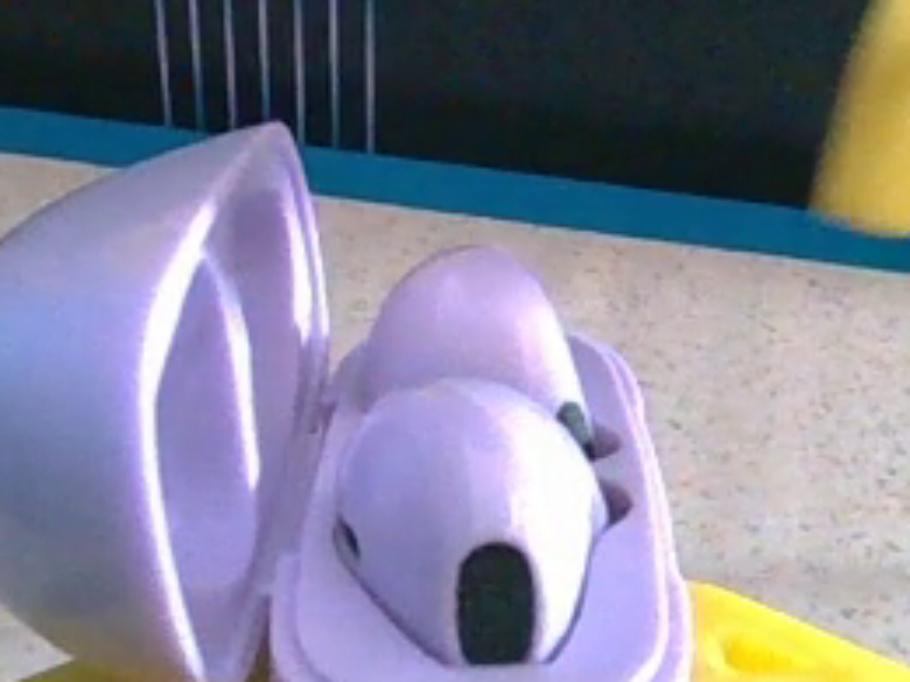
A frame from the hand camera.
If a cloth is pulled across the picture starting from the right edge, which gets covered first: the lid or the earbud at column 470, row 508?
=> The earbud.
If the lid is the target, which direction of camera turn would correct the aim, right or left?
=> Left.
